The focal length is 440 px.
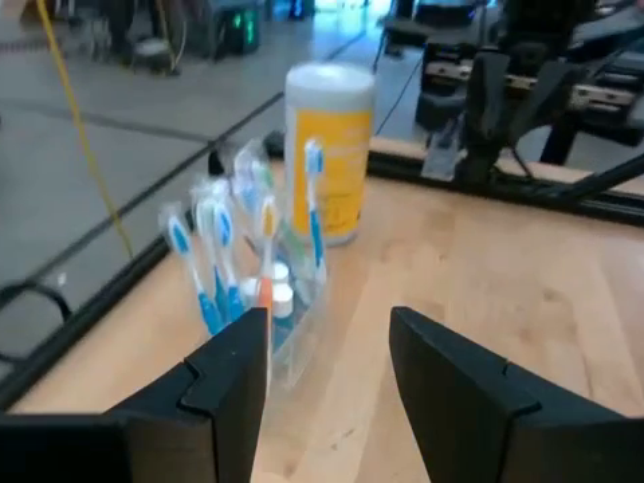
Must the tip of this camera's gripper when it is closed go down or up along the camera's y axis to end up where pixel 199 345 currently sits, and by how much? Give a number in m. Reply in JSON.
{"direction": "down", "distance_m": 0.086}

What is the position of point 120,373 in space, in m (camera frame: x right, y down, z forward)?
(-0.193, 0.126, 0.397)

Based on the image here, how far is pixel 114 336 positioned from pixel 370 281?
0.296 metres

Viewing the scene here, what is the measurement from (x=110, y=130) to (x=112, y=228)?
4.250 ft

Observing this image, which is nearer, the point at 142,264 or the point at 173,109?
the point at 142,264

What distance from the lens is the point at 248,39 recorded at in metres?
4.575

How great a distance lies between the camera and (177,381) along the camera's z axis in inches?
2.59

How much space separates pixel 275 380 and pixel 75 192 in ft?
7.553

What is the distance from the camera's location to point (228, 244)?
1.104 ft

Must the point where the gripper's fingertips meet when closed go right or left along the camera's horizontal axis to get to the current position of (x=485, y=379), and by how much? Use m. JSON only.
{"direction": "right", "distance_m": 0.025}

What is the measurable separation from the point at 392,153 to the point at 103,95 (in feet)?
11.597

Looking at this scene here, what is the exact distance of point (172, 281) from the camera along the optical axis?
51.0cm

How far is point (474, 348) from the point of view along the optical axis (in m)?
0.084

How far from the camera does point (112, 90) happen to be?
12.039ft

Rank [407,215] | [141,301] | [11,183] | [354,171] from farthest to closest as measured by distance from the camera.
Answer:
[11,183] > [407,215] > [354,171] > [141,301]

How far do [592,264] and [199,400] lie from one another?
63.8 cm

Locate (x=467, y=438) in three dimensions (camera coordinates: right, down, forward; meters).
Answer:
(0.023, 0.032, 0.071)

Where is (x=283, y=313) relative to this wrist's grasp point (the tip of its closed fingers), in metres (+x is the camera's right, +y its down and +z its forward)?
(-0.035, 0.042, 0.264)

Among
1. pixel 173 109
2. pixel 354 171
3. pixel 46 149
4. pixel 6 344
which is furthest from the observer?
pixel 173 109

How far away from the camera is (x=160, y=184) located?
2.351m

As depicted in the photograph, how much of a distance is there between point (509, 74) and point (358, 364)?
0.998 feet

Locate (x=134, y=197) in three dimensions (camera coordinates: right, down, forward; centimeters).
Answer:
(-99.5, -23.1, 223.1)

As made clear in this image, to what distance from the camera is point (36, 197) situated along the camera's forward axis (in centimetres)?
220.3

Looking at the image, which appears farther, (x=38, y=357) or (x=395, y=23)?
(x=395, y=23)

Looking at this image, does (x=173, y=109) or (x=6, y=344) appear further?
(x=173, y=109)

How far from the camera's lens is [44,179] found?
7.771ft

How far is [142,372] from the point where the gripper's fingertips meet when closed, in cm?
35.5
